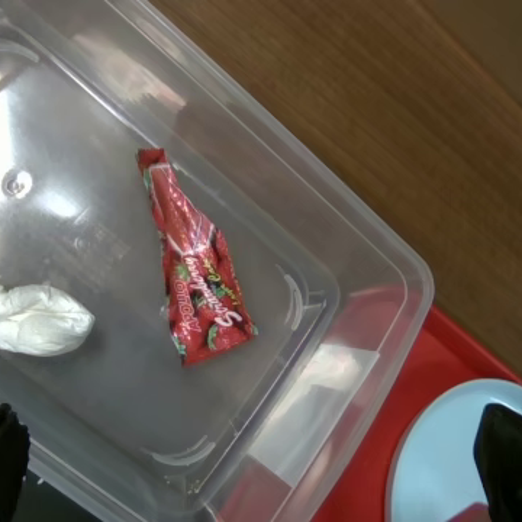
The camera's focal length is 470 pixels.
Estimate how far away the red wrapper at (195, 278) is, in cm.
29.3
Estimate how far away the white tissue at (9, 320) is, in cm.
25.1
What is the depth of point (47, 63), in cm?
30.2
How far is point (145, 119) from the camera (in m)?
0.310
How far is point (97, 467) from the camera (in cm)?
26.4
